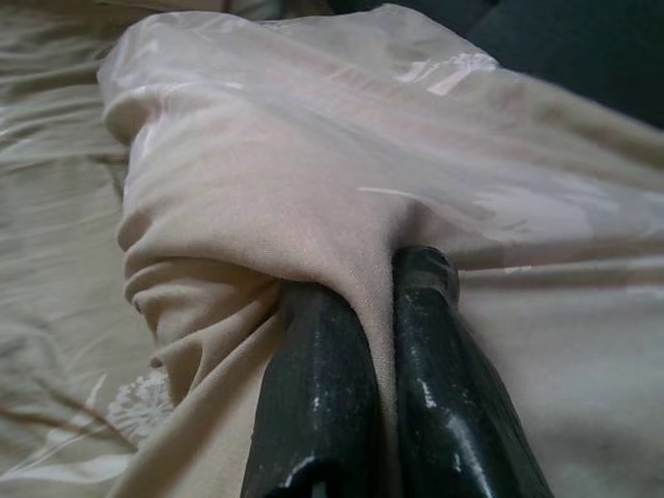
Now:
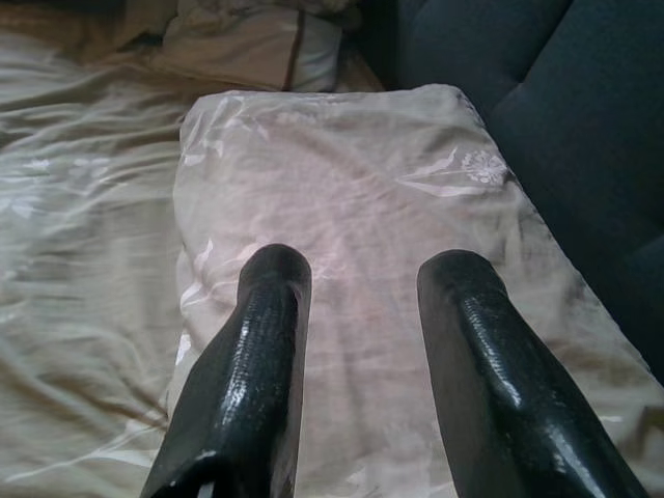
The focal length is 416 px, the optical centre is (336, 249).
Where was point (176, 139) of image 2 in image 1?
[92, 82]
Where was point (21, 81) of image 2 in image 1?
out of view
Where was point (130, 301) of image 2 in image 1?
[44, 284]
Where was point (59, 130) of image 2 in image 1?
out of view
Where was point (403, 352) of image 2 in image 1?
hidden
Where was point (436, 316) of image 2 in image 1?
on the gripper
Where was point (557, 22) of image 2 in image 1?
out of view
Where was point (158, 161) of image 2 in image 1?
[69, 109]
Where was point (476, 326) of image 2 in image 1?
on the gripper
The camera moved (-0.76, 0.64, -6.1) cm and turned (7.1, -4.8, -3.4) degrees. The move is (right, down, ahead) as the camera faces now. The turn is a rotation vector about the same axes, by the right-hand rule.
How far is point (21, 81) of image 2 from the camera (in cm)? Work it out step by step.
Match in image 1: out of view, so can't triangulate
Depth by eye ≈ 57.5 cm
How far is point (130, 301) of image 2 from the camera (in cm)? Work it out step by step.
Match in image 1: (44, 284)
Lens distortion: small
Without the rotation = (44, 284) rotated by (-7.1, 4.8, 3.4) degrees = (86, 318)
Parallax in x = 86 - 130 = -44 px
Pixels from centre = 86 - 336 = -250 px
Depth = (focal length * move right - pixels from centre * move ahead) / parallax = (416 * (-0.76) - (-250) * (-6.1)) / (-44) = (-316.16 - 1525) / (-44) = -1841.16 / (-44) = 41.8 cm
